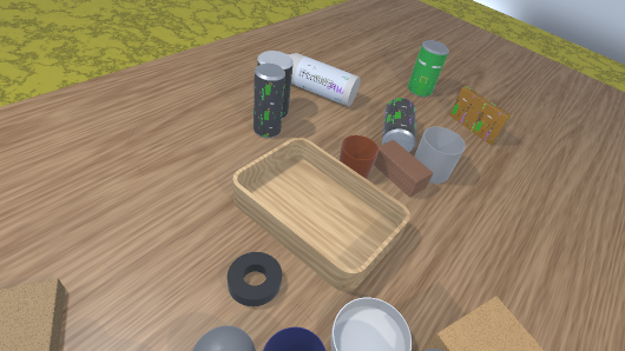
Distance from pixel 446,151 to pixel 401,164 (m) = 0.13
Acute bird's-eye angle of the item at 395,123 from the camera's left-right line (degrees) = 79
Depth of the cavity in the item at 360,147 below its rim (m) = 0.05
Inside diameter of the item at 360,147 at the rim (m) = 0.06
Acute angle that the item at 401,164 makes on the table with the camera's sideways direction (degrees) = 53
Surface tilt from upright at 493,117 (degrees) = 1
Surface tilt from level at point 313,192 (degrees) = 0
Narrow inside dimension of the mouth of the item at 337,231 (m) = 0.15
